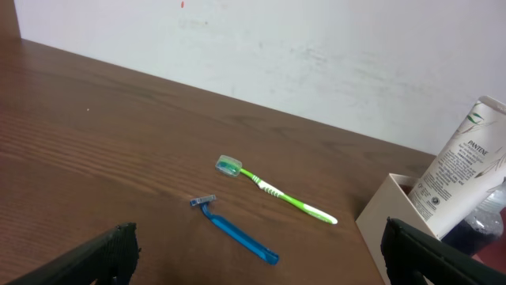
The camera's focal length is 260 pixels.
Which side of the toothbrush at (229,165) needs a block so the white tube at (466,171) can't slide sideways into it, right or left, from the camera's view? right
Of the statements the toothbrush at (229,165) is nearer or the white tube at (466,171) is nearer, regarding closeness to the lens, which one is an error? the toothbrush is nearer
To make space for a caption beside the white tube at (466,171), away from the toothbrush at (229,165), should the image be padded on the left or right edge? right
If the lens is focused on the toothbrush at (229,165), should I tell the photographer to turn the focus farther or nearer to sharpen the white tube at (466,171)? nearer
